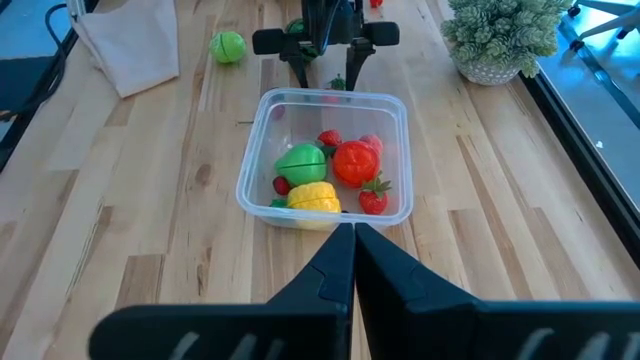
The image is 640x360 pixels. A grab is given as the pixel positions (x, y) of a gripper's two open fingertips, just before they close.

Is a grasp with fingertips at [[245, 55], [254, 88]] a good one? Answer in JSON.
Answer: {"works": false, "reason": "finger_hits_object"}

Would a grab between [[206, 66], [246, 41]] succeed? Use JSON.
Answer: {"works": true}

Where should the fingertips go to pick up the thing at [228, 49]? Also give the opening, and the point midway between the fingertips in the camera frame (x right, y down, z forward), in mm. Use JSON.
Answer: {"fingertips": [[203, 57], [256, 55]], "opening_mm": 83, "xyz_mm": [-149, -198, 514]}

